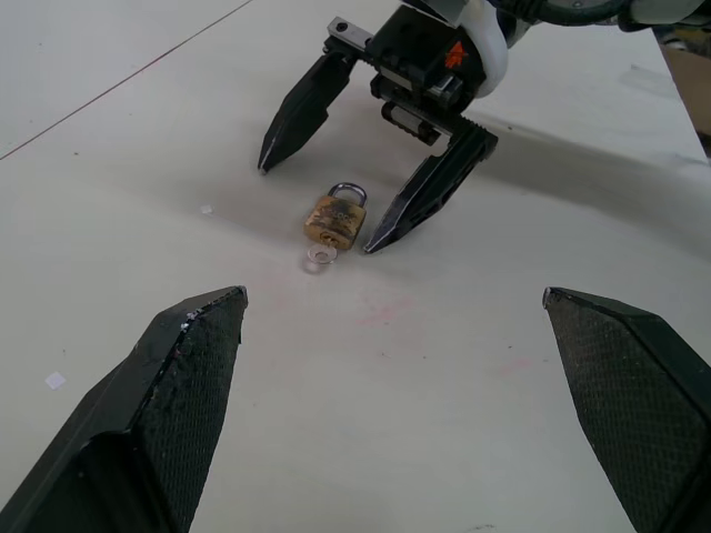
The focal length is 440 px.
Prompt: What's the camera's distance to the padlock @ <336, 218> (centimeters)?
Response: 19.9 centimeters.

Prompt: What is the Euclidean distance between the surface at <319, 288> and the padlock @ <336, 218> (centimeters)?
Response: 3.7 centimeters.

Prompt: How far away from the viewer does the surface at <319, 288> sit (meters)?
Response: 0.178 meters.

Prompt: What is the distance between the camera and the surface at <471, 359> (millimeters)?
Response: 166 millimeters.

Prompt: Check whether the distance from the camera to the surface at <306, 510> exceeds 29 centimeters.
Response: No.

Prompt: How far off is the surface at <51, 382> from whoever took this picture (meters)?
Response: 0.137 meters.

